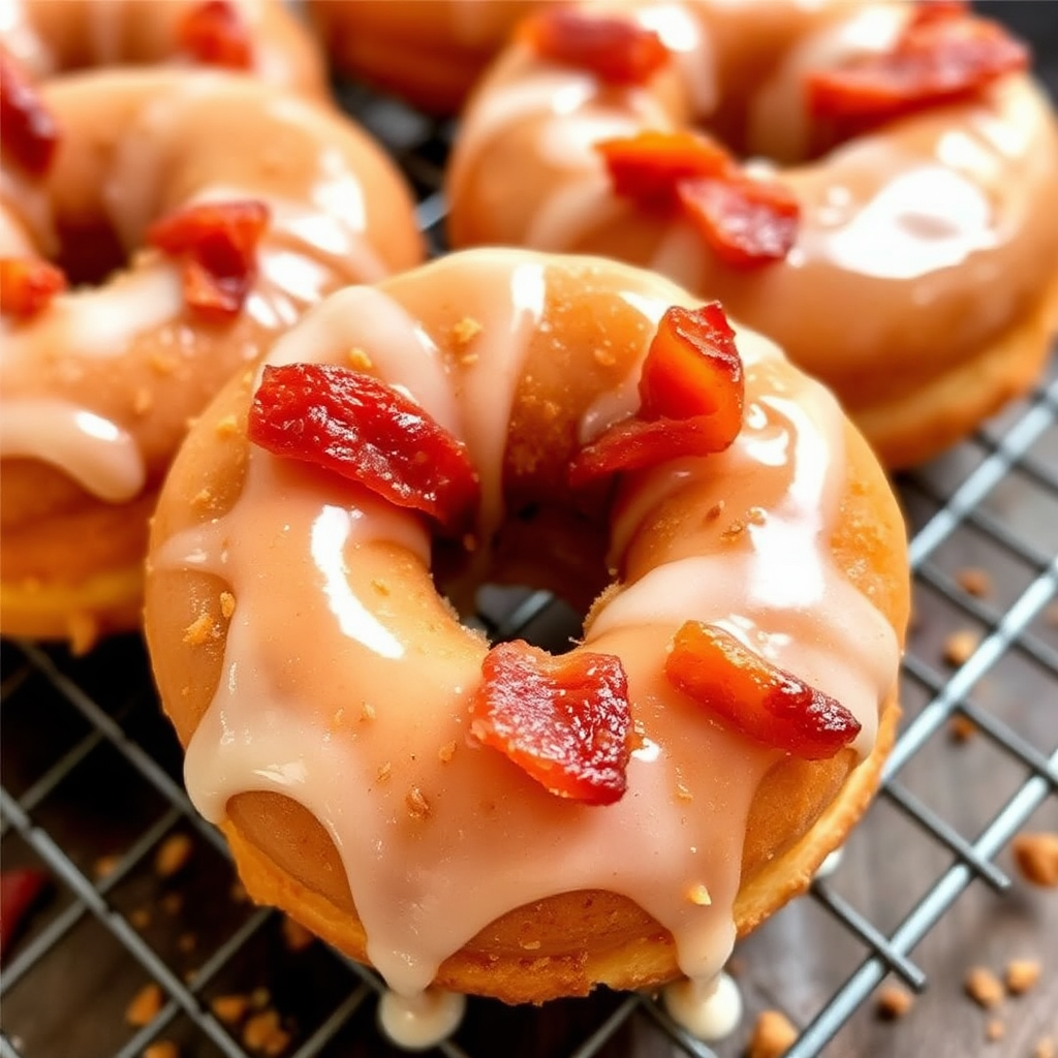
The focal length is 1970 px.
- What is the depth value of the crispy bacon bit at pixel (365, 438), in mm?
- I'd estimate 217 mm.
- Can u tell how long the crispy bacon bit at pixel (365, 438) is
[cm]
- 3 cm or so.
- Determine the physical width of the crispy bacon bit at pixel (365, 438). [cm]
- 1 cm wide.
